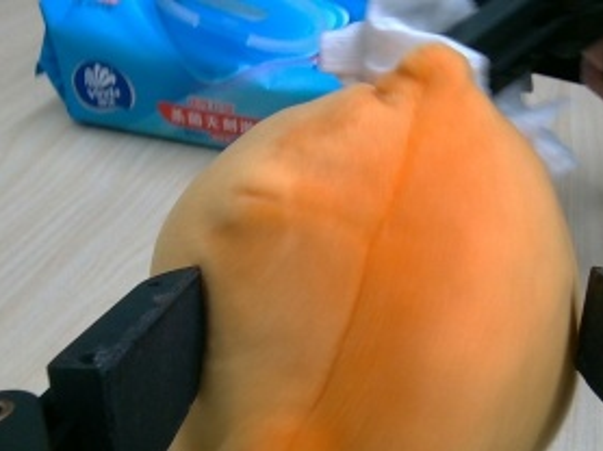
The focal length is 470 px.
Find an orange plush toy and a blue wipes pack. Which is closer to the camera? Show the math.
Orange plush toy: at (369, 224), depth ≈ 8.2 cm
Blue wipes pack: at (174, 70), depth ≈ 24.1 cm
Comparison: 8.2 < 24.1
Closer to the camera: orange plush toy
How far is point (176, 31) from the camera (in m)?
0.241
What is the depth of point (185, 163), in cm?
26.8
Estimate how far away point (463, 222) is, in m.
0.082
